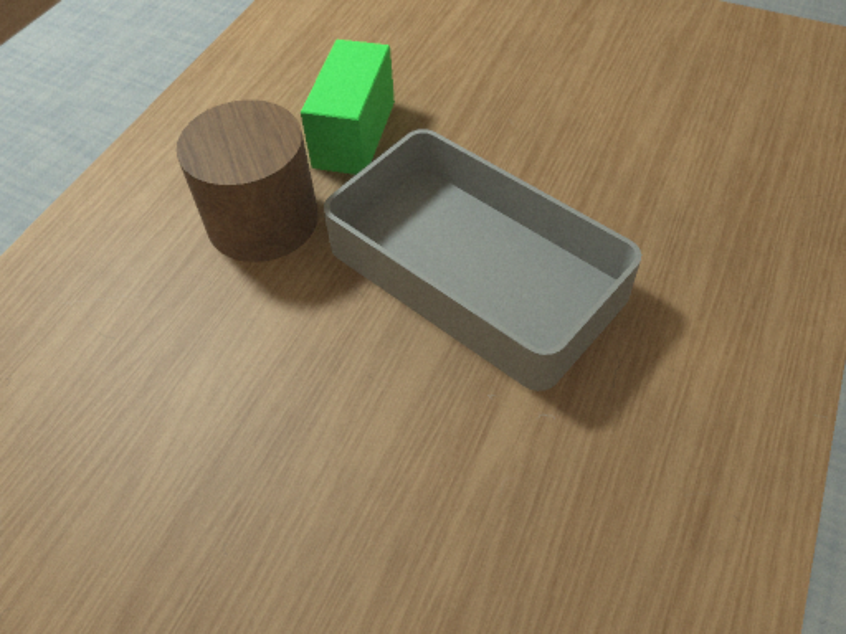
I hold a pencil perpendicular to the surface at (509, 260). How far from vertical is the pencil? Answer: 0°
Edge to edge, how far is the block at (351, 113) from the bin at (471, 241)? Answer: 1.7 cm
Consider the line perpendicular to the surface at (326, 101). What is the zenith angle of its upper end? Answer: 0°
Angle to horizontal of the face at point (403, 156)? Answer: 89°
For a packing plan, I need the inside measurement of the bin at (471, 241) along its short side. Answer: 6.5 cm
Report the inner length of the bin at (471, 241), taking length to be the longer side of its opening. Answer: 11.9 cm
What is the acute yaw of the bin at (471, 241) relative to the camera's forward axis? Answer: 46°
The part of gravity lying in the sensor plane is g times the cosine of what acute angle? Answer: 54°
